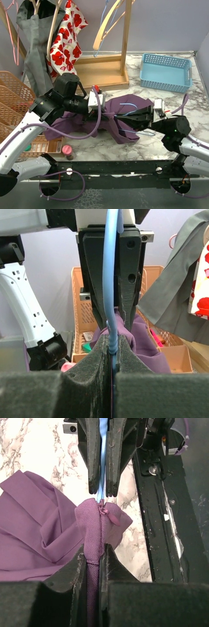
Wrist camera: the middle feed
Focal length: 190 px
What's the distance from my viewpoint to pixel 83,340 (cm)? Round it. 73
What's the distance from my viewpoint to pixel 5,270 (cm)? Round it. 43
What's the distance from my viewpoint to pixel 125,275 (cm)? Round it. 19
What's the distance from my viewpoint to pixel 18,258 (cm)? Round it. 45
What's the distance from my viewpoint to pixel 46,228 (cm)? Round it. 32
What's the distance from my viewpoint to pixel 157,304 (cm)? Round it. 44
